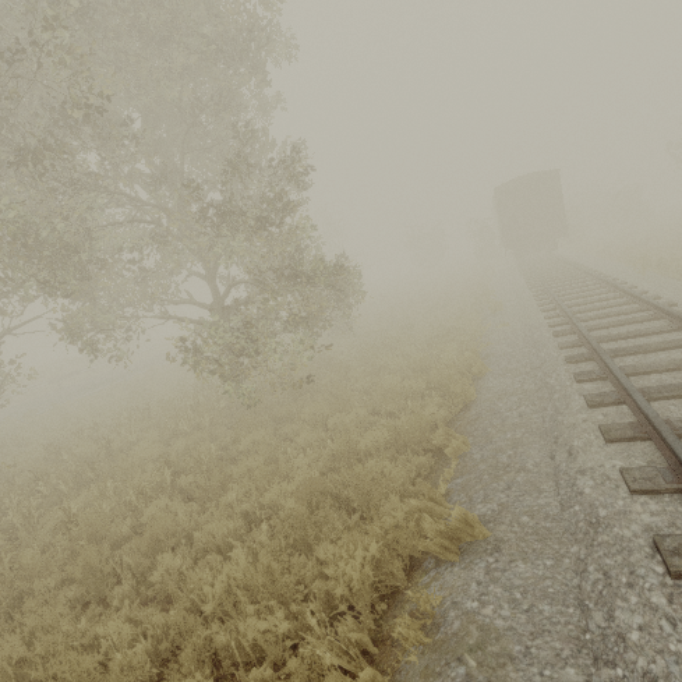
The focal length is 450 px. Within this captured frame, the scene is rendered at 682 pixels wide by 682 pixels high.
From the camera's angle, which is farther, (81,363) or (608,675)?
(81,363)

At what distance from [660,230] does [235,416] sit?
28.8m

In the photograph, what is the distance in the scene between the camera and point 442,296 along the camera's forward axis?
80.8 ft

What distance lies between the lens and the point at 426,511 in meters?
4.81

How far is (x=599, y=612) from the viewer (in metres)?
2.89

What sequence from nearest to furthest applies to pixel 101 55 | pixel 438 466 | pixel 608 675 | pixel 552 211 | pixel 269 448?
pixel 608 675 < pixel 438 466 < pixel 269 448 < pixel 101 55 < pixel 552 211

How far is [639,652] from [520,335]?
927 centimetres

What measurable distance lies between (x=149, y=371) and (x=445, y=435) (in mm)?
21118

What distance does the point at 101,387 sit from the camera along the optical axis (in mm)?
24157

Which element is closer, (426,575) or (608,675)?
(608,675)

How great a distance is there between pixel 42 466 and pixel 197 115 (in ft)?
29.5

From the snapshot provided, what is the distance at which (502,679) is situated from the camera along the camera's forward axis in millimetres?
2644

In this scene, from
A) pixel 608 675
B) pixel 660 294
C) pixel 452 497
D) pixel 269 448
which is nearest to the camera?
pixel 608 675

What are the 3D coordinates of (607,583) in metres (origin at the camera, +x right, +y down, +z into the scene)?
(1.86, 1.71, 3.05)

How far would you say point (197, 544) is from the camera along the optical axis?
219 inches

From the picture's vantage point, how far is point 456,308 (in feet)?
63.3

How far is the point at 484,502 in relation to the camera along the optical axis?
14.9 ft

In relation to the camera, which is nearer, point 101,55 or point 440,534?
point 440,534

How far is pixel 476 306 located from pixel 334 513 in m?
14.8

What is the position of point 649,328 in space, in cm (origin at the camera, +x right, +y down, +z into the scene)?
(568, -20, 836)

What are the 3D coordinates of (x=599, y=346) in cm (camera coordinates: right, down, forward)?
(426, 12, 746)

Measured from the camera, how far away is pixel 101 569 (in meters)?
5.60

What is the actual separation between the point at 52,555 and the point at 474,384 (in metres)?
7.71
